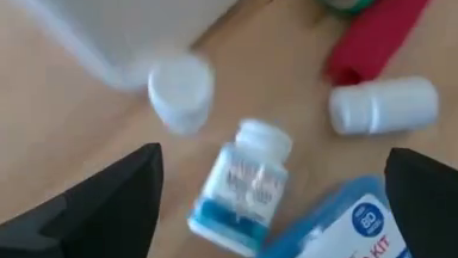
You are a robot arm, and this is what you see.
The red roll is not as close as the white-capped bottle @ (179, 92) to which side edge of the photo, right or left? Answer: left
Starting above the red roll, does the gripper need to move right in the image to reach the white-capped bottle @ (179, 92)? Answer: no
